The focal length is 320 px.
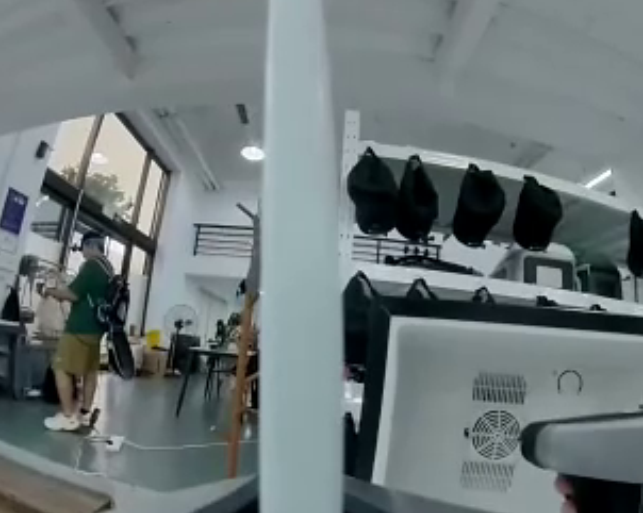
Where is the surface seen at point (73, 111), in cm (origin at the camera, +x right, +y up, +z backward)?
(-173.0, 112.7, -188.6)

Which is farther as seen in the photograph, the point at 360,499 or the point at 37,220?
the point at 37,220

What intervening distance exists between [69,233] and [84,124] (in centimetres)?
149.1

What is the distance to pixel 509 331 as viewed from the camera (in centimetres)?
31.1

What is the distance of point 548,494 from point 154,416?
3.167 m

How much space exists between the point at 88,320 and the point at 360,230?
2.185m

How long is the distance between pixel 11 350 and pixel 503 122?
4516mm

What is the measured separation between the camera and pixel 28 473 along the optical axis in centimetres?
116.0

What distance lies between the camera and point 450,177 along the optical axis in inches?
43.97

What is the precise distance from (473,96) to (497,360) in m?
1.946

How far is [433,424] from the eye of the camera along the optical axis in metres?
0.467

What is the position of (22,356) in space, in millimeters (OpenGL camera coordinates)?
(-2905, -866, -2244)

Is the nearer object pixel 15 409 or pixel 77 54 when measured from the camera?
pixel 77 54

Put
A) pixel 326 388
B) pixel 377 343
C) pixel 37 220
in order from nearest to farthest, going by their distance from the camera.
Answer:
pixel 326 388 → pixel 377 343 → pixel 37 220

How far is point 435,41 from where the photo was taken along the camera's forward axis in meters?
1.702

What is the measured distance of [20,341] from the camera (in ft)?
7.399

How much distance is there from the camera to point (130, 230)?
190.33 inches

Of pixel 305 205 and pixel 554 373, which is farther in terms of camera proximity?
pixel 554 373

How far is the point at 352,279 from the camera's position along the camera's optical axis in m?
0.931

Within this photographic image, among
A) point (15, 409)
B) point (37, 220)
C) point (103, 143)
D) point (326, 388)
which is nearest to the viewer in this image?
point (326, 388)

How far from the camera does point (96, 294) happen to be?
6.790 ft

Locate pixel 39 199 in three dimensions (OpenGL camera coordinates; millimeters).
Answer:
(-3225, 812, -2963)

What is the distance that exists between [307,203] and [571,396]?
1.943 ft
